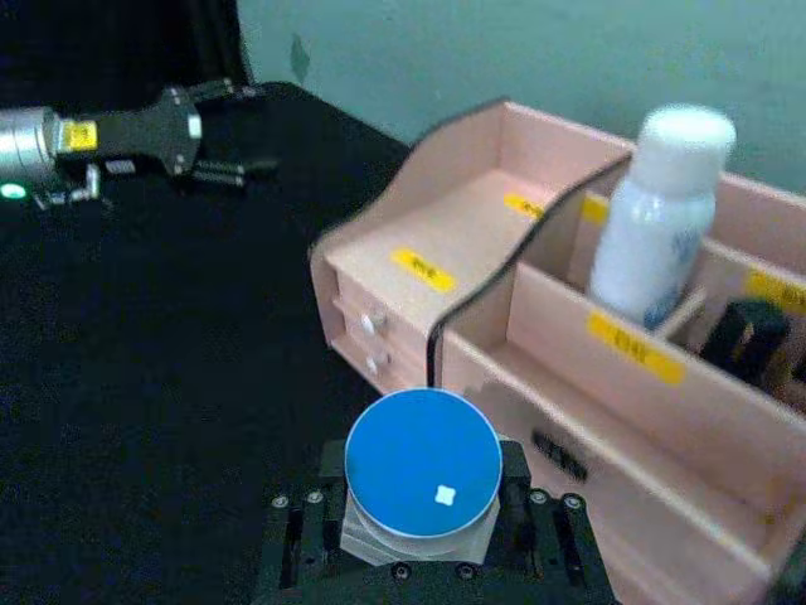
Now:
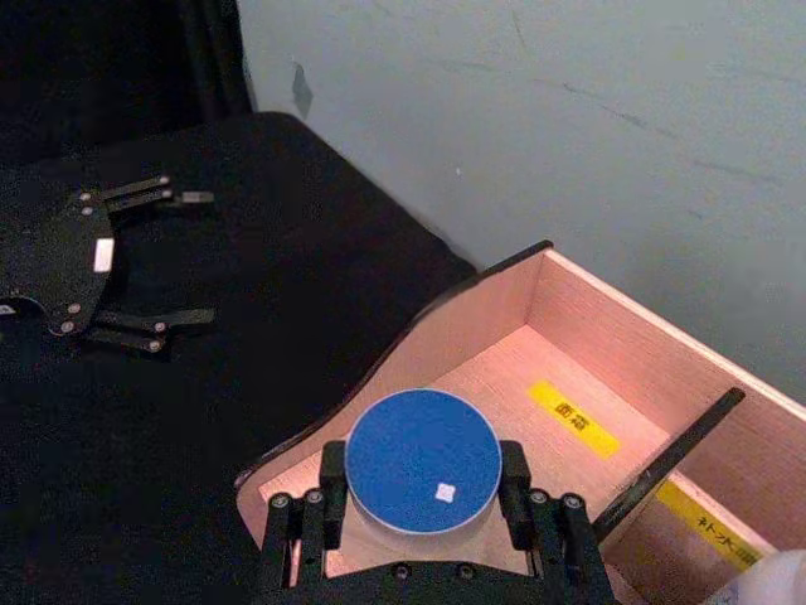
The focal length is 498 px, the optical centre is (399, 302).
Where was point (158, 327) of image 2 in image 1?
[239, 169]
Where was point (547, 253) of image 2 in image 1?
[506, 104]
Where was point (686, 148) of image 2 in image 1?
[596, 26]
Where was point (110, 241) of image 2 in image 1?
[197, 120]
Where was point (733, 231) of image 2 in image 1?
[633, 80]
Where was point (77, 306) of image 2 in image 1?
[182, 158]
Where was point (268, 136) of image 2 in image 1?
[272, 99]
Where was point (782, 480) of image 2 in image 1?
hidden
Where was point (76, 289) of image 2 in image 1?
[179, 147]
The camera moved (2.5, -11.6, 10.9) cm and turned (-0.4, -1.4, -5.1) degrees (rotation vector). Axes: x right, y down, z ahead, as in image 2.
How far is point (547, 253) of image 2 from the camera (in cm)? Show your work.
Same point in image 1: (506, 104)
Lens distortion: small
Corrected for the turn = (506, 104) rotated by (0.4, 1.4, 5.1) degrees = (537, 110)
Shift in y = 110 - 253 = -143 px
Pixels from centre = 110 - 302 = -192 px
Depth = (focal length × move down - pixels from centre × move ahead) / shift = (498 × (-11.6) - (-192) × 10.9) / (-143) = (-5776.8 - (-2092.8)) / (-143) = -3684 / (-143) = 25.8 cm
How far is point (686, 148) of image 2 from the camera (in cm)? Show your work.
Same point in image 1: (596, 26)
Lens distortion: small
Corrected for the turn = (596, 26) rotated by (0.4, 1.4, 5.1) degrees = (635, 38)
Shift in y = 38 - 148 = -110 px
Pixels from centre = 38 - 302 = -264 px
Depth = (focal length × move down - pixels from centre × move ahead) / shift = (498 × (-11.6) - (-264) × 10.9) / (-110) = (-5776.8 - (-2877.6)) / (-110) = -2899.2 / (-110) = 26.4 cm
